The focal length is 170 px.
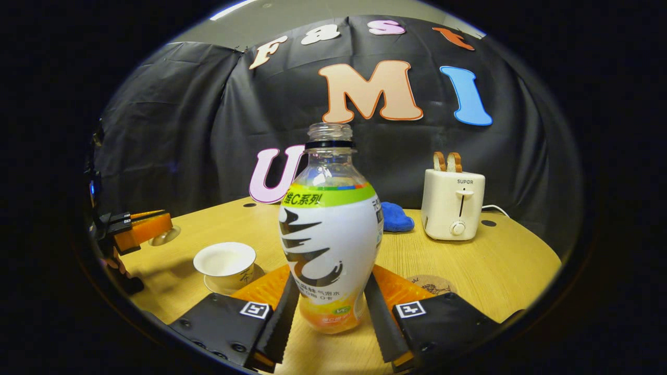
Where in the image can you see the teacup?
(224,263)

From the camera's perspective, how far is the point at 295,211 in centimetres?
7.6

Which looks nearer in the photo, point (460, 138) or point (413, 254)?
point (413, 254)

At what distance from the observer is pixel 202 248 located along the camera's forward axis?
0.278 meters

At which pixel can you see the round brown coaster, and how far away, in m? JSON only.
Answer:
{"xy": [430, 285], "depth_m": 0.173}

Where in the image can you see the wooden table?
(516,265)

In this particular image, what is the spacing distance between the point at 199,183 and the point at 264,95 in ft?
2.195

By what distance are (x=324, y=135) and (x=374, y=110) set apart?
56.8cm

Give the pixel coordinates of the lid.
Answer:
(166, 235)

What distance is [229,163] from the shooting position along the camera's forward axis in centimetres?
85.6

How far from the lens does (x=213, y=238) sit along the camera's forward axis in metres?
0.332

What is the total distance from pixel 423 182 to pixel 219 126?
1129 mm

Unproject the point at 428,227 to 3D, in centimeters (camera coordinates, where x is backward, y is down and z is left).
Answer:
(-33.7, 9.6, -22.0)

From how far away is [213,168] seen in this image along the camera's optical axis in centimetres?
81.8

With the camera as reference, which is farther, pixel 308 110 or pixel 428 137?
pixel 308 110

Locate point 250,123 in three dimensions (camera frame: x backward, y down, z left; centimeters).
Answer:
(-77.5, -42.3, 45.8)

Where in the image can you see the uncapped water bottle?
(329, 229)

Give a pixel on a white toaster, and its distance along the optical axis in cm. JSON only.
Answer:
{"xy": [454, 203], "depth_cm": 27.8}

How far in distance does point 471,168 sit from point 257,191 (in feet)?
2.950

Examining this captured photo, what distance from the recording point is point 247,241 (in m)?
0.330

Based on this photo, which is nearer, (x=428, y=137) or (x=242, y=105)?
(x=428, y=137)

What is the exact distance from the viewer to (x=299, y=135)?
2.234ft

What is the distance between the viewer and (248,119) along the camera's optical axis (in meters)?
0.776
